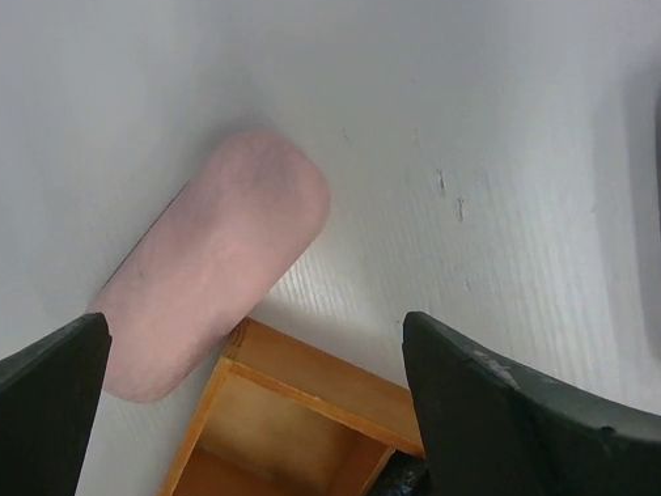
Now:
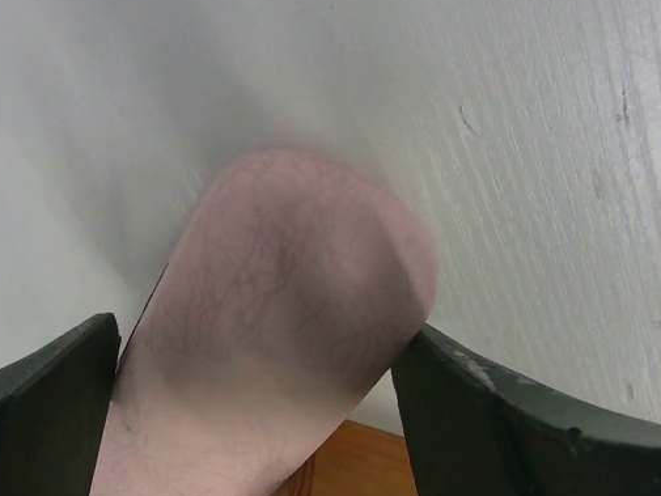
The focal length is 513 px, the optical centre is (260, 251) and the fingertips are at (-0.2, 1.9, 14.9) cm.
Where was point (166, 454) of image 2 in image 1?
[159, 299]
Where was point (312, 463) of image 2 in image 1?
[243, 333]
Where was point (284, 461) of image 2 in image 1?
[228, 314]
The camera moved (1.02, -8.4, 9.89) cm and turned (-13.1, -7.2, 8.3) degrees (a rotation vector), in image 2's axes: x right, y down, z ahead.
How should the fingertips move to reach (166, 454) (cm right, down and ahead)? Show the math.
Match in image 1: (159, 299)
Lens distortion: small
Corrected for the turn = (159, 299) rotated by (13.1, 7.2, -8.3) degrees = (224, 191)
Parallax in y = 191 - 454 = -263 px
Pixels from centre = 191 - 251 = -60 px
Depth = (focal length * move down - pixels from centre * move ahead) / parallax = (513 * (-8.4) - (-60) * 9.89) / (-263) = (-4309.2 - (-593.4)) / (-263) = -3715.8 / (-263) = 14.1 cm
Right of the camera = (x - centre x) * depth / focal length = (166 - 260) * 14.1 / 513 = -2.6 cm
Down from the camera = (y - centre y) * depth / focal length = (454 - 251) * 14.1 / 513 = 5.6 cm
From the fingertips = (right, down, depth) - fingertips = (-2.6, 5.6, 14.1) - (-0.2, 1.9, 14.9) = (-2.4, 3.7, -0.8) cm
Between the fingers? maybe
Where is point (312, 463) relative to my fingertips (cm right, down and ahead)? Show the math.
Match in image 1: (243, 333)
Lens distortion: small
Corrected for the turn = (243, 333) rotated by (13.1, 7.2, -8.3) degrees = (311, 212)
Parallax in y = 212 - 463 = -251 px
Pixels from centre = 212 - 251 = -39 px
Depth = (focal length * move down - pixels from centre * move ahead) / parallax = (513 * (-8.4) - (-39) * 9.89) / (-251) = (-4309.2 - (-385.71)) / (-251) = -3923.49 / (-251) = 15.6 cm
Right of the camera = (x - centre x) * depth / focal length = (312 - 260) * 15.6 / 513 = 1.6 cm
Down from the camera = (y - centre y) * depth / focal length = (463 - 251) * 15.6 / 513 = 6.4 cm
From the fingertips = (right, down, depth) - fingertips = (1.6, 6.4, 15.6) - (-0.2, 1.9, 14.9) = (1.8, 4.5, 0.7) cm
Between the fingers? no
